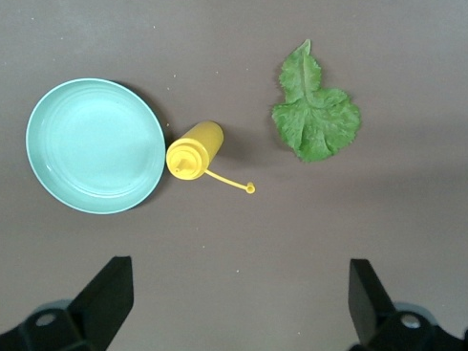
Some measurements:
Q1. If a robot that mixes up left and right were told to grab the one on the left in this view, which of the yellow squeeze bottle near <191, 154> or the green lettuce leaf would it grab? Answer in JSON.
A1. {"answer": "the green lettuce leaf"}

Q2. Reading the image from left to right, which do you come to first, the yellow squeeze bottle near <191, 154> or the green lettuce leaf? Answer in JSON.
A2. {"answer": "the yellow squeeze bottle"}

